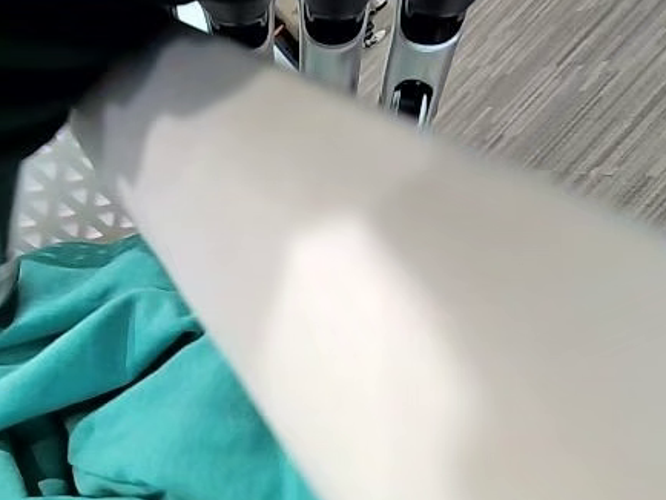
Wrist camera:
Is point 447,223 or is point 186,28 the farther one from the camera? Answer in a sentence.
Point 186,28 is farther.

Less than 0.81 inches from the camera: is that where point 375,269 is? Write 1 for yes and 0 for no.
0

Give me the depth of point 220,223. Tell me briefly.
2.3 inches, roughly.

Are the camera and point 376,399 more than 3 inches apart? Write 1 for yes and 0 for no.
0

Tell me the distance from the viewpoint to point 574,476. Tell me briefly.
Roughly 2.3 inches.

